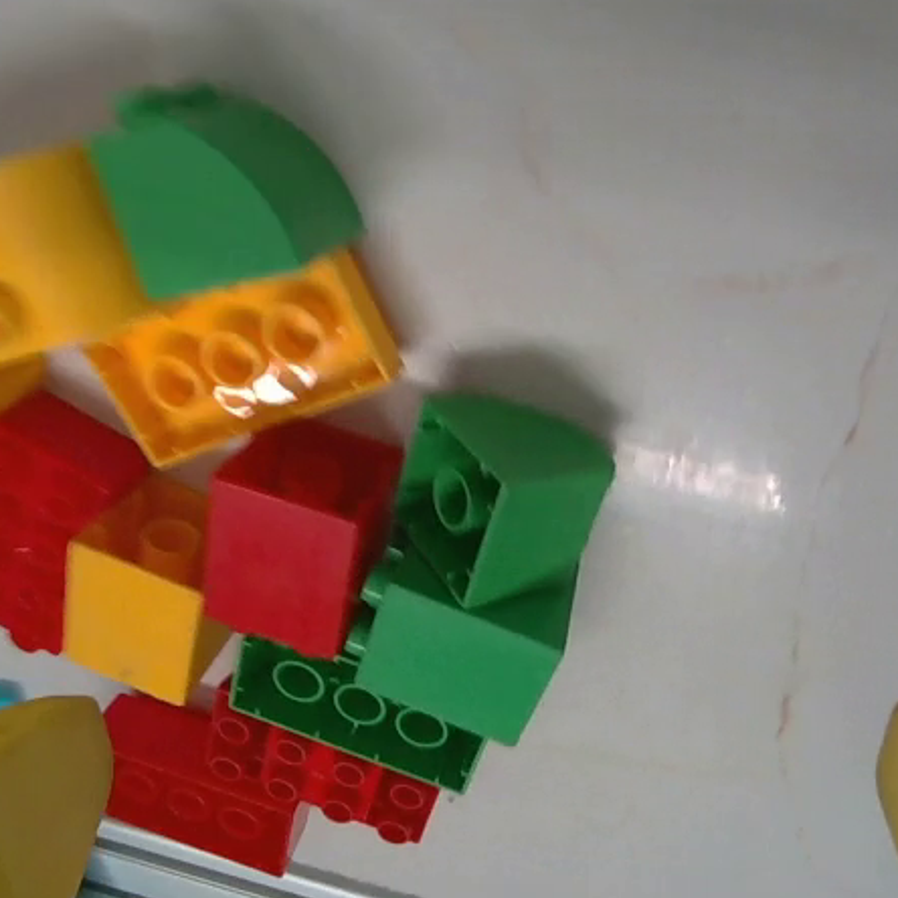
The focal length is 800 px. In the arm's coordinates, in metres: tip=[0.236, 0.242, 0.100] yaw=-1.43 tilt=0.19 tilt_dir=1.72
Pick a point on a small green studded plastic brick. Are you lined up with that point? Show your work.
Small green studded plastic brick: at (502, 486)
Going straight down, the gripper lands at: (558, 477)
Error right in the picture ~ -0.009 m
Error up in the picture ~ 0.003 m
Picture right, in the arm's axes = (cos(yaw), sin(yaw)) = (cos(-1.43), sin(-1.43)) = (0.140, -0.990)
Picture up, in the arm's axes = (-sin(yaw), cos(yaw)) = (0.990, 0.140)
Move = error right * picture right + error up * picture up = -0.009 * (0.140, -0.990) + 0.003 * (0.990, 0.140) = (0.002, 0.009) m
New position = tip + move = (0.236, 0.242) + (0.002, 0.009) = (0.238, 0.251) m
Length of the move = sqrt(0.002**2 + 0.009**2) = 0.009 m
Lined up (within 0.02 m)? 0.009 < 0.02, so yes
